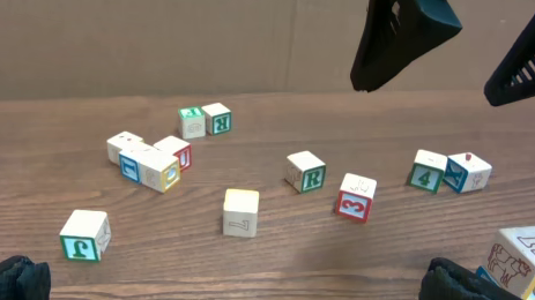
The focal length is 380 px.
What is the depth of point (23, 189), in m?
0.40
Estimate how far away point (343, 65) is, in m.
0.62
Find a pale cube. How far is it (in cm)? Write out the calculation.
Location: (305, 169)
Edges: (284, 171), (325, 171)
Span in the image = 325 − 284 = 41 px
Real span ≈ 4.2 cm
Distance = focal length × real span / span in the image = 380 × 4.2 / 41 = 38.9 cm
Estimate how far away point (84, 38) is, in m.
0.59
